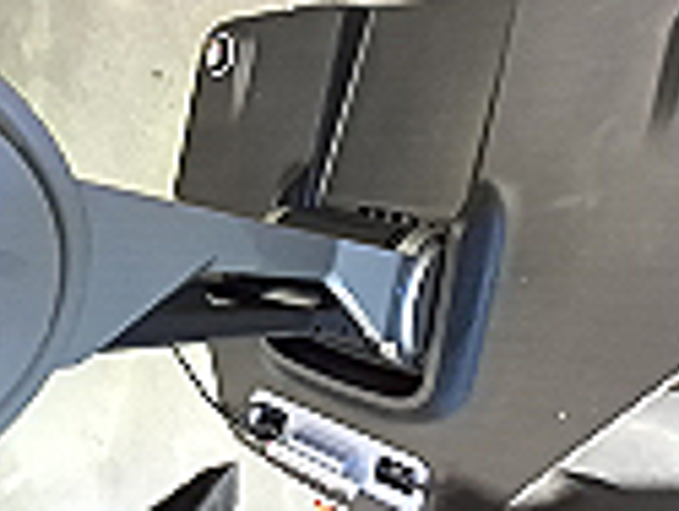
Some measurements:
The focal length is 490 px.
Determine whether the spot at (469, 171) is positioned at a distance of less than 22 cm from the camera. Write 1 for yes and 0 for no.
0
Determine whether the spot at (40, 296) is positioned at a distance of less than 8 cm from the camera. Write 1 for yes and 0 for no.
0
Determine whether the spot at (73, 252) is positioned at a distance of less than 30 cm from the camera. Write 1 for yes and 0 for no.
1
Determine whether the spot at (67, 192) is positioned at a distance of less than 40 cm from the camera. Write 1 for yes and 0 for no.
1
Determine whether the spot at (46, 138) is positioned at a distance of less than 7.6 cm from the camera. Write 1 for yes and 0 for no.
0
